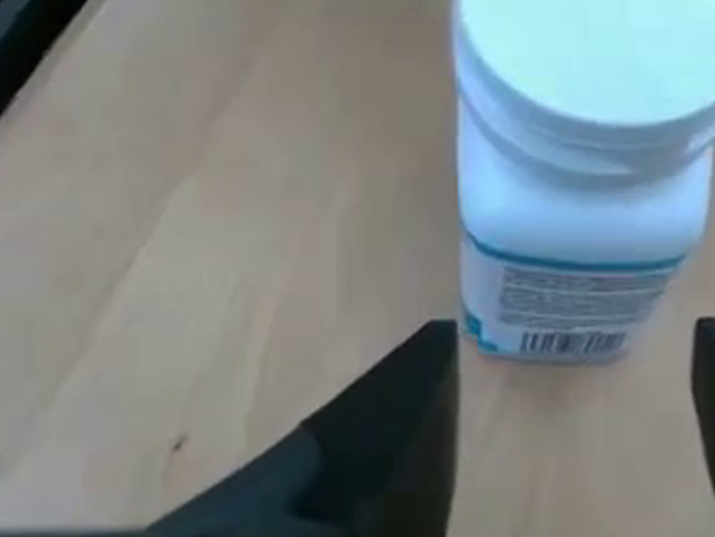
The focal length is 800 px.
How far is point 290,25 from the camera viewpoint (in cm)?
20.5

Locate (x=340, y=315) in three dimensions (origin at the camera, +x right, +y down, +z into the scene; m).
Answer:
(-0.003, 0.010, 0.174)

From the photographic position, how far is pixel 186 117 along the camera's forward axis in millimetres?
199

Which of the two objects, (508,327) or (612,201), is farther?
(508,327)

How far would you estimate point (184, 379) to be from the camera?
0.570 ft

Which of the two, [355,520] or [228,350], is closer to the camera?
[355,520]

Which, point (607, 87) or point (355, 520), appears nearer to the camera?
point (355, 520)

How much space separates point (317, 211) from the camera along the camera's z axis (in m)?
0.18

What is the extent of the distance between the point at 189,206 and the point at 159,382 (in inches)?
1.57

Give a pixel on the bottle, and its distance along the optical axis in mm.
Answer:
(590, 152), 89 mm

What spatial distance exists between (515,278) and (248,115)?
101 mm

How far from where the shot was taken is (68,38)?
8.41 inches

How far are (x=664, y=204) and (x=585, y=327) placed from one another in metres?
0.04

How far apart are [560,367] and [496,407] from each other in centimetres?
1.6

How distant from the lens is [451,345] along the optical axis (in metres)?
0.09

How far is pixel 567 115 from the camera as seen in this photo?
8.4cm

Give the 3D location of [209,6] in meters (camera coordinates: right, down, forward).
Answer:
(-0.037, -0.067, 0.211)

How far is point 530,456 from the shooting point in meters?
0.16
